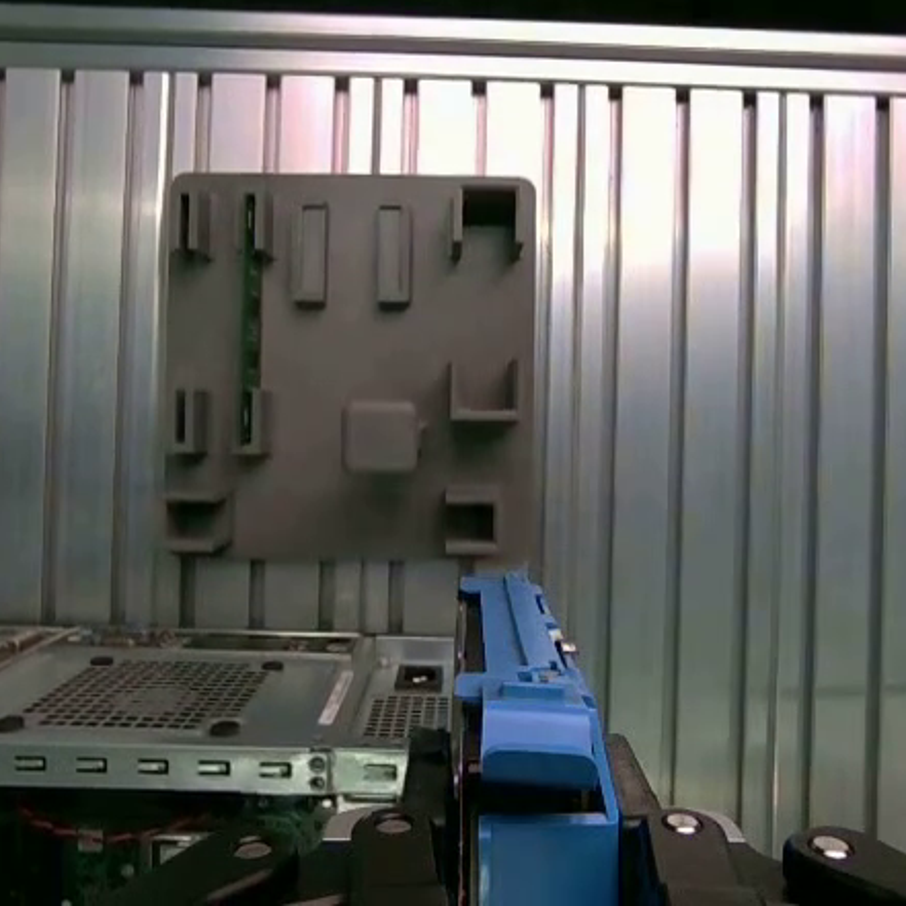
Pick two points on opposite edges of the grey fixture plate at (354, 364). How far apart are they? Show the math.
Physical size ~ 21.6 cm
Opposite edges: (348, 175), (348, 559)
Apparent size = 559 - 175 = 384 px
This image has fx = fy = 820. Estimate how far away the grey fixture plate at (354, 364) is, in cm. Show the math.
Depth = focal length * physical size / apparent size = 820 * 21.6 / 384 = 46.1 cm
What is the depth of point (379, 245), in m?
0.450
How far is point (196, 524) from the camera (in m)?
0.432
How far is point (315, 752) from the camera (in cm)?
29.1
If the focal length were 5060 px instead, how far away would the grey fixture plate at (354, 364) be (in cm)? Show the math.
Depth = focal length * physical size / apparent size = 5060 * 21.6 / 384 = 284.6 cm
